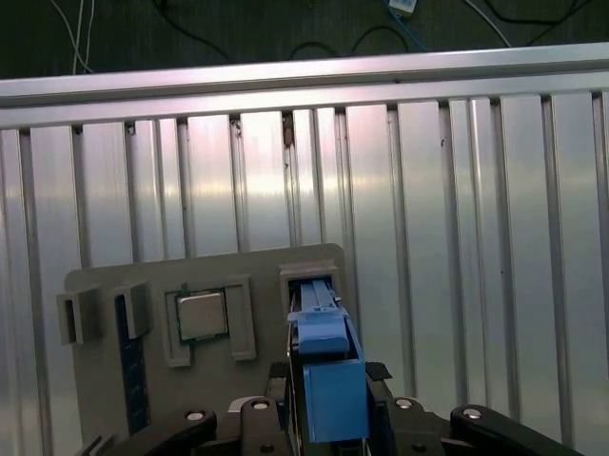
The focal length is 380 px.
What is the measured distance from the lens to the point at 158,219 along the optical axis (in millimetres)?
286

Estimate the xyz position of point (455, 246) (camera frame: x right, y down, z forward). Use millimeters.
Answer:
(118, 11, 289)

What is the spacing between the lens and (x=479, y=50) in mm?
284

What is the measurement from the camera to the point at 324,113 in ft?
0.937

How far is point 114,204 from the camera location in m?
0.285

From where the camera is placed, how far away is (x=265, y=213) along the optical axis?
0.939 feet

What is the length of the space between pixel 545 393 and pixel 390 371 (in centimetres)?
12.2

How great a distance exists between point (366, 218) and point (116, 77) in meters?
0.217

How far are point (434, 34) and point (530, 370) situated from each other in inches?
44.13

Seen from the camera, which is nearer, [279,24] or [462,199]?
[462,199]

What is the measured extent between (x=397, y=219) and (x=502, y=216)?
3.25 inches

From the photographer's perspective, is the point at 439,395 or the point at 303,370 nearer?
the point at 303,370

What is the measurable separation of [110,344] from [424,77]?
31.1cm

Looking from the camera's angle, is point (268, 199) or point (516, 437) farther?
point (268, 199)

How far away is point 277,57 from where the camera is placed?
1111 millimetres

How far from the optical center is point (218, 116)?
285mm

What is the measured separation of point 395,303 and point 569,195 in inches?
6.26

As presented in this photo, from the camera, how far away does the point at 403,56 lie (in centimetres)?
28.4

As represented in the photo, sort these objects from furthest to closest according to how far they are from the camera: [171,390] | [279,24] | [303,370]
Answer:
1. [279,24]
2. [171,390]
3. [303,370]

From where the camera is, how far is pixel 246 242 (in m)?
0.287

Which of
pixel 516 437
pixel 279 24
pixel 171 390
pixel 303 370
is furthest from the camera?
pixel 279 24

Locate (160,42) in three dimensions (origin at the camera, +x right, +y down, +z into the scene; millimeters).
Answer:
(-420, -564, 1108)

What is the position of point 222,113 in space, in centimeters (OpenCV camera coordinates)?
(-6.1, -9.1, 28.8)
